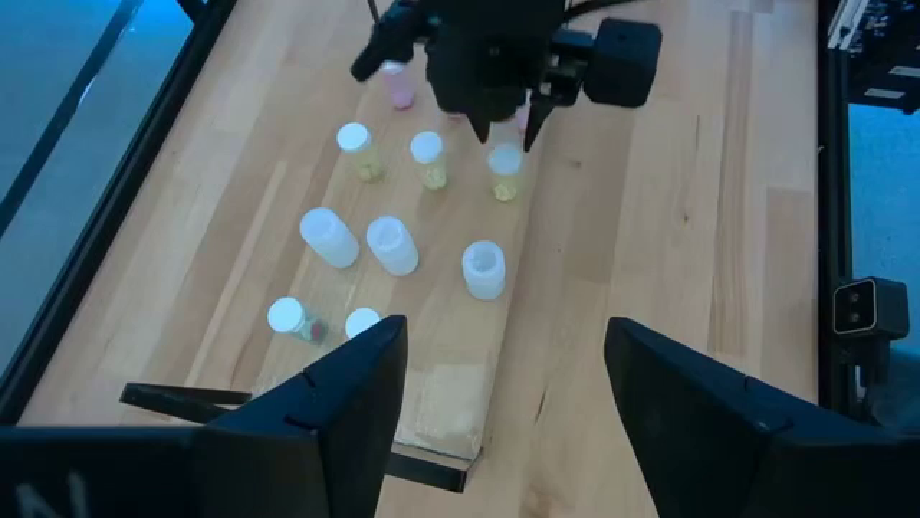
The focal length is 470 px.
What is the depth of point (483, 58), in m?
0.248
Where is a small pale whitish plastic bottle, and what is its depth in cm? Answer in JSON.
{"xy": [352, 137], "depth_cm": 39.8}
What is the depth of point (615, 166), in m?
0.490
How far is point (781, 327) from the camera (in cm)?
42.5
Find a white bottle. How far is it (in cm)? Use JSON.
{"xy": [327, 235], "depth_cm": 37.1}
